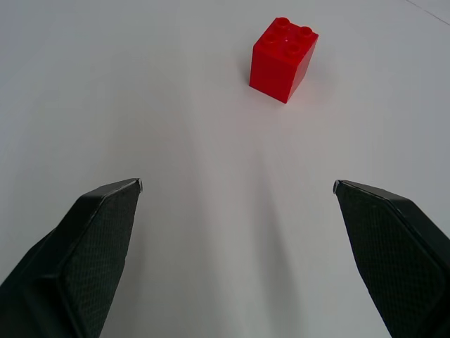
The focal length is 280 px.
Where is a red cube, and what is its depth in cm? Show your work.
Pixel: (283, 50)
Edges: (263, 92), (296, 25)
Size in the image = √((296 − 263)² + (92 − 25)²) = 75 px
True size ≈ 4.6 cm
Depth = focal length × true size / size in the image = 280 × 4.6 / 75 = 17.2 cm
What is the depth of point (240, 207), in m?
0.160
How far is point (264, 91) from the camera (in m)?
0.192
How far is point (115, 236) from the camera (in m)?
0.078
